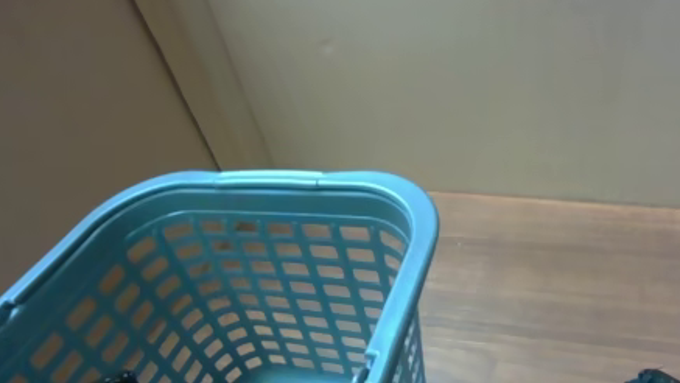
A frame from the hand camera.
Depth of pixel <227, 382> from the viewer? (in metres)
about 0.556 metres
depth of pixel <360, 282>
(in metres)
about 0.424 metres
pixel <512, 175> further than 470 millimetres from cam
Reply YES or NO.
YES
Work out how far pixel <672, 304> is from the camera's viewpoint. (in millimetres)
about 521 millimetres
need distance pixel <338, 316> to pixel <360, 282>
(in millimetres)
about 60 millimetres
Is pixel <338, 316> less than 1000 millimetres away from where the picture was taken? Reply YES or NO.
YES
